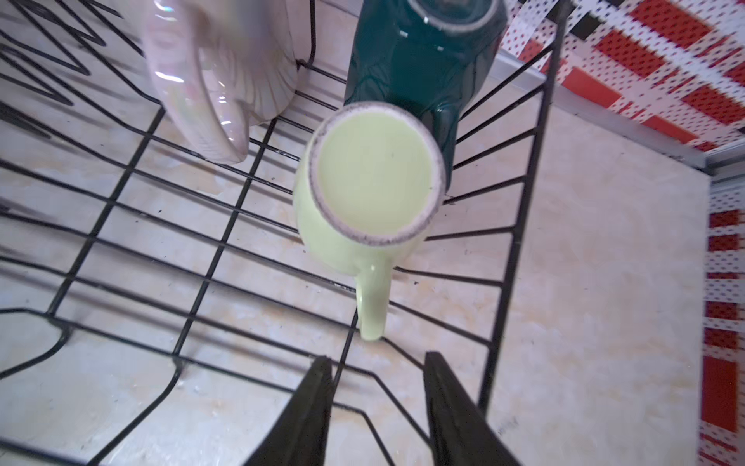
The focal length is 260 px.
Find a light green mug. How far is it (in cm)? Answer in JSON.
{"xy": [368, 195], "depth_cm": 10.8}
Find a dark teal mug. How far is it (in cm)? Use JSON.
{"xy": [425, 47], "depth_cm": 11.9}
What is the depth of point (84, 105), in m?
0.21
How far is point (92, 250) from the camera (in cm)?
19.7
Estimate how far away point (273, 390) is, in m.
0.20
